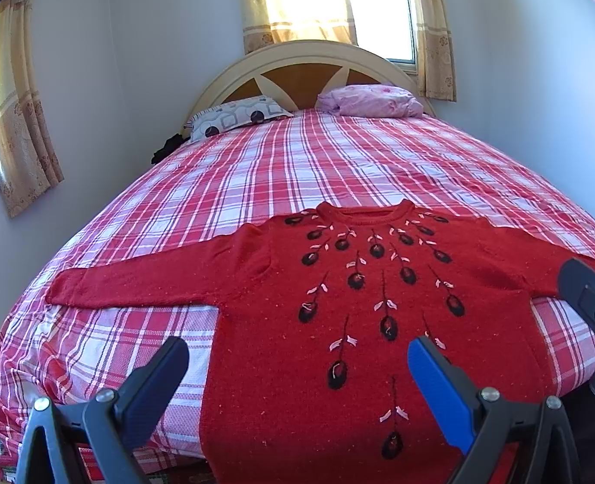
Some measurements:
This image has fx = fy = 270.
Prompt: how about the spot at (x=116, y=226), is it farther than 17in from the camera
Response: yes

Prompt: I'd like the distance from the camera to the spot at (x=397, y=142). In inches, please. Leave out the unit.
Response: 33.1

Prompt: Give the 3D distance separating the spot at (x=397, y=142) and the spot at (x=116, y=226). In inches, please. Leave out the unit.
Response: 35.6

Prompt: If I'm looking through this camera, how far away is the spot at (x=246, y=181) (inches)? Leave out the unit.
Response: 24.9

Prompt: Let me know the depth of the spot at (x=312, y=465). In inches, please. Leave out the unit.
Response: 6.2

Prompt: Is the spot at (x=219, y=251) or the spot at (x=242, y=170) the nearer one?
Response: spot at (x=219, y=251)

